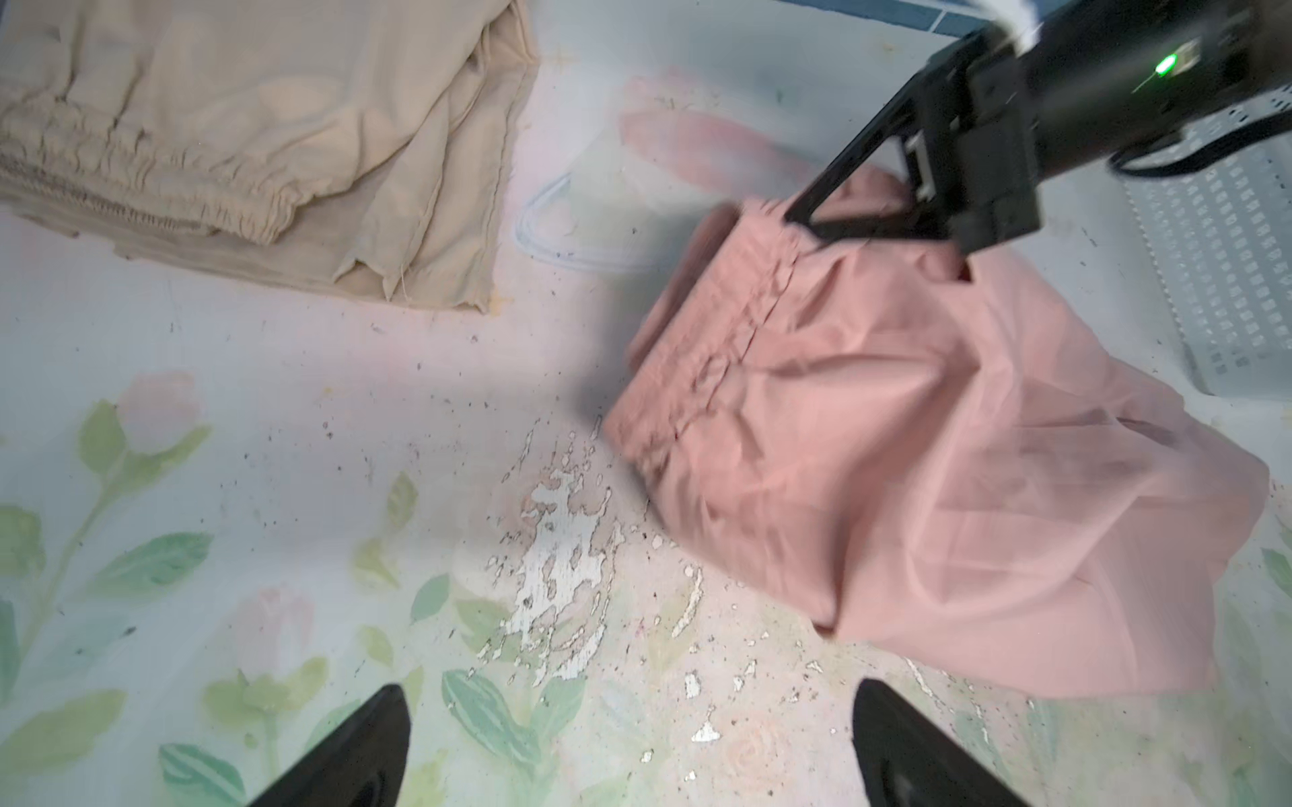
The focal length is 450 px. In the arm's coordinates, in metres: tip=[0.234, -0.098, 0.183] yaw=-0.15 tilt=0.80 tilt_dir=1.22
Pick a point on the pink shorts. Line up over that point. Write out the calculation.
Pink shorts: at (890, 438)
Where the gripper would land: (564, 634)
Gap right in the picture ≈ 0.143 m
Gap up in the picture ≈ 0.084 m
Picture right, in the arm's axes = (cos(yaw), sin(yaw)) = (cos(-0.15), sin(-0.15)) = (0.989, -0.149)
Picture up, in the arm's axes = (-sin(yaw), cos(yaw)) = (0.149, 0.989)
Move = gap right * picture right + gap up * picture up = 0.143 * (0.989, -0.149) + 0.084 * (0.149, 0.989) = (0.154, 0.062) m
Target = tip + move = (0.234, -0.098) + (0.154, 0.062) = (0.388, -0.036) m
Length of the move = sqrt(0.154^2 + 0.062^2) = 0.166 m
Lined up already (within 0.02 m)? 0.166 >= 0.02, so no
